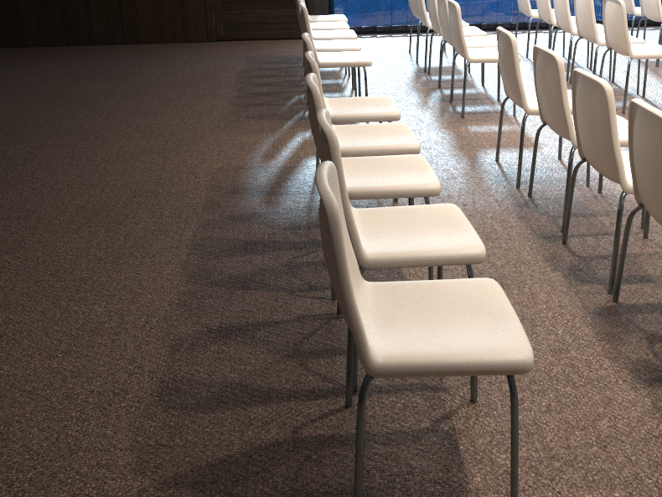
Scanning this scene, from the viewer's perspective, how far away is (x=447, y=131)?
5.36 m

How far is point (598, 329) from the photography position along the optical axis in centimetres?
288

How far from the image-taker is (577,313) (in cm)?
299

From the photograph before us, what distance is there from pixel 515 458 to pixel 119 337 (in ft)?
5.30

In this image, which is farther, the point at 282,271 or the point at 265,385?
the point at 282,271

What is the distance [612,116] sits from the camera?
286 cm

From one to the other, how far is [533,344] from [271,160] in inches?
98.8

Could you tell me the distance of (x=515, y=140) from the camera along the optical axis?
16.8 ft

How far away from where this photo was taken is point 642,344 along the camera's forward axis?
9.14ft

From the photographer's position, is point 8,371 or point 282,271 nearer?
point 8,371

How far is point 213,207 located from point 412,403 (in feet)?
6.51

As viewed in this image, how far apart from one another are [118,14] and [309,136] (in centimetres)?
503

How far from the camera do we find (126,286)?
330 centimetres

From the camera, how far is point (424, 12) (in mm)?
7109

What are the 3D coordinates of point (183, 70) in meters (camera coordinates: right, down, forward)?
(-1.57, -1.87, 7.63)

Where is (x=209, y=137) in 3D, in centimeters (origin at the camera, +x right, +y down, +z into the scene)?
(-90, -82, 536)

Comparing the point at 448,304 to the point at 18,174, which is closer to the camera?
the point at 448,304

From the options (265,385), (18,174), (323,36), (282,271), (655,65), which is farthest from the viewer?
(655,65)

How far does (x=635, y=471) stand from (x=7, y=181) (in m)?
3.87

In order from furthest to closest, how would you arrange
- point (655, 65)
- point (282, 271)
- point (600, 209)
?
point (655, 65)
point (600, 209)
point (282, 271)

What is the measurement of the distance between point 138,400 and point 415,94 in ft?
14.8

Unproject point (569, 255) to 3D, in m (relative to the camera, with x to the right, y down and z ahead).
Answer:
(1.12, 0.03, 3.46)

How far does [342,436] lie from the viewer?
7.81 feet
